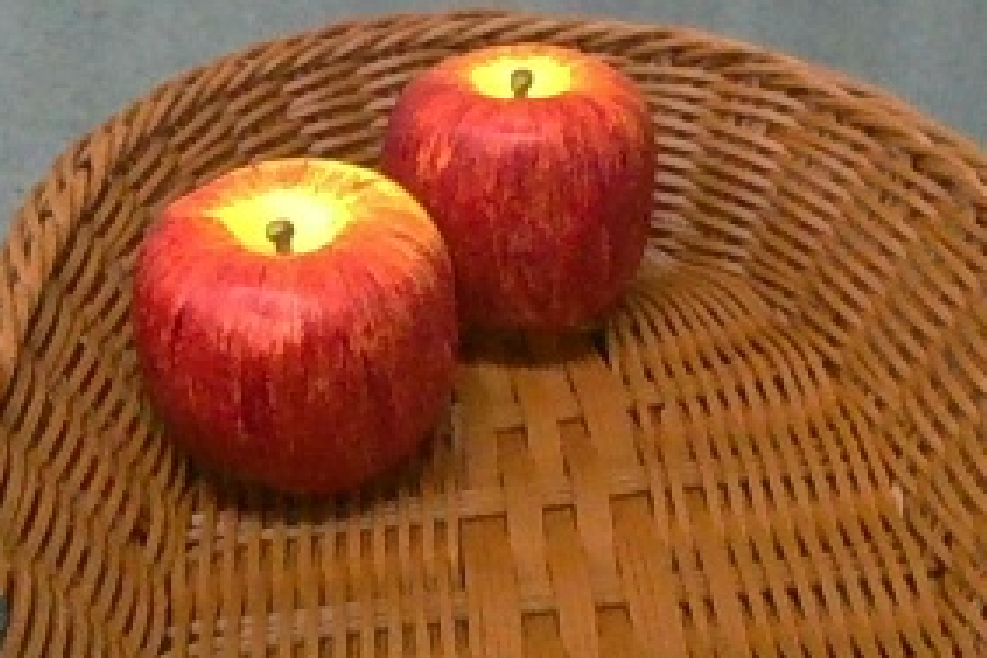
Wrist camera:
### Within the frame, could more equal-width items be lined up side by side to the right of the apple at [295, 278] than to its left?
yes

### If the apple gets towed away from the middle of the image, which side goes first, right or left?
left

